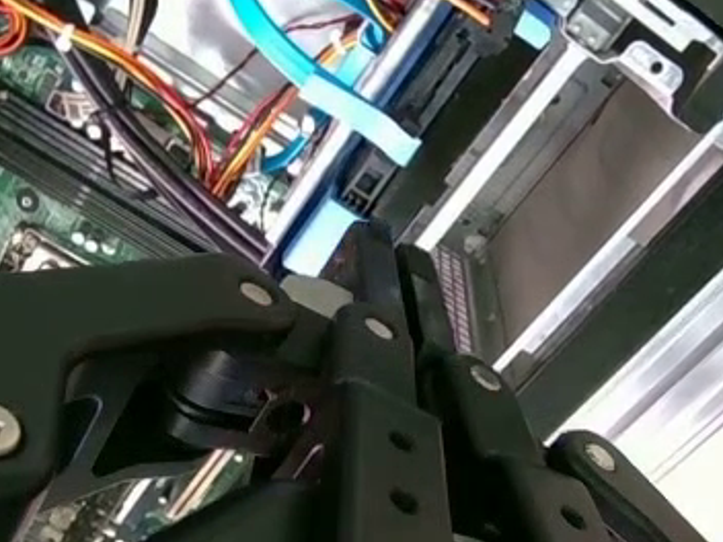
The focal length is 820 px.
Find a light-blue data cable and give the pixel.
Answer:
(255,17)

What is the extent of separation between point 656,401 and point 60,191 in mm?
330

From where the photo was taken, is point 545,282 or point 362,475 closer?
point 362,475

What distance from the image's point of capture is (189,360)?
10.8 cm

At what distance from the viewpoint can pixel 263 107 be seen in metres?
0.318

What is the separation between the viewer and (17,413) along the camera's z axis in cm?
7.3

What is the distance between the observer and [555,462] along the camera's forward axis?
119 mm

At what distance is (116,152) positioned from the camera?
0.372 meters

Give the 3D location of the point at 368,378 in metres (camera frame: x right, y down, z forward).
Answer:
(0.001, 0.015, 0.110)

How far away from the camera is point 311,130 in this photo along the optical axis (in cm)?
31.2

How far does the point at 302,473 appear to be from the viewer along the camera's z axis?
0.096 metres

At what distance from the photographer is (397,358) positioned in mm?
121

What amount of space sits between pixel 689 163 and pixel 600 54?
3.6cm

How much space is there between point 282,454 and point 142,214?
0.301 metres

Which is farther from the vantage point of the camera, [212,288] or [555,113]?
[555,113]

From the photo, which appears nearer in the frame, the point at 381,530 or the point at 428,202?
the point at 381,530

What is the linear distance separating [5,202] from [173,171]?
12.9cm

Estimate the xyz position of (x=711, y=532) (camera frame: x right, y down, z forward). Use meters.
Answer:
(0.207, 0.155, 0.479)
